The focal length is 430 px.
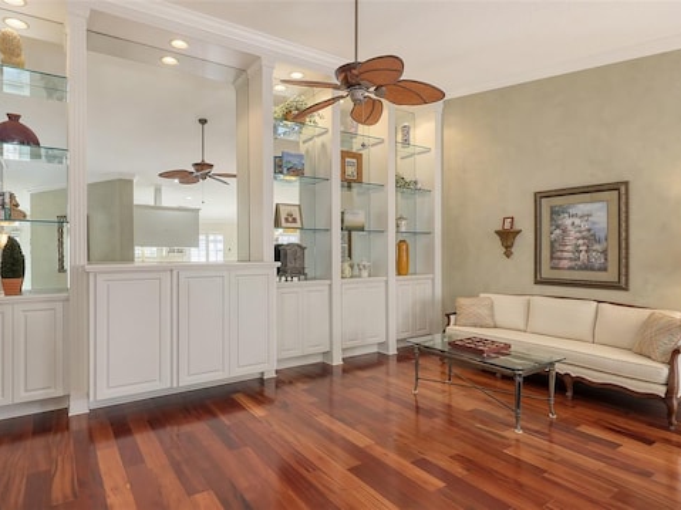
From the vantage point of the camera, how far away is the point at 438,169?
556 centimetres

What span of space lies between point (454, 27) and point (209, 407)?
3838mm

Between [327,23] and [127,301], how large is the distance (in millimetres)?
2866

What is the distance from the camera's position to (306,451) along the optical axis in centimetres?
270

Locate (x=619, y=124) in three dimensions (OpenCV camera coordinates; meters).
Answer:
(2.62, -1.24, 4.25)

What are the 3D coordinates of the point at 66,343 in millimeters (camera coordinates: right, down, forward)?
(-2091, 670, 3170)

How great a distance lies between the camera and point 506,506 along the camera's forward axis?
2.19 meters

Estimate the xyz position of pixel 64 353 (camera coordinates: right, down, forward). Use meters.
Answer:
(-2.10, 0.74, 3.16)

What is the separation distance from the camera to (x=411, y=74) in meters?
4.88

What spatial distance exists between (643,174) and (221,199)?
13.2 ft

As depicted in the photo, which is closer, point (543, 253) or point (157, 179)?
point (157, 179)

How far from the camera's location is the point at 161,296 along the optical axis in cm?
342

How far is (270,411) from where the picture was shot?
3331 mm

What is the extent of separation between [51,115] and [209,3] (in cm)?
169

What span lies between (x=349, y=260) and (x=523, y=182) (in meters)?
2.14

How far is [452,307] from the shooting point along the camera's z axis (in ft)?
18.4

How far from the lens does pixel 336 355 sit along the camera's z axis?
4696 mm

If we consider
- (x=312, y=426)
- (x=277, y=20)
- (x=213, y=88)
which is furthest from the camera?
(x=213, y=88)

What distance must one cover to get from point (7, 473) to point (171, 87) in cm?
348

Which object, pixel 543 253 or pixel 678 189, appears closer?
pixel 678 189

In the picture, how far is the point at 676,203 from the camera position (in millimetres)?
3956

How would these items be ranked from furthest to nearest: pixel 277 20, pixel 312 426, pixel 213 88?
pixel 213 88
pixel 277 20
pixel 312 426
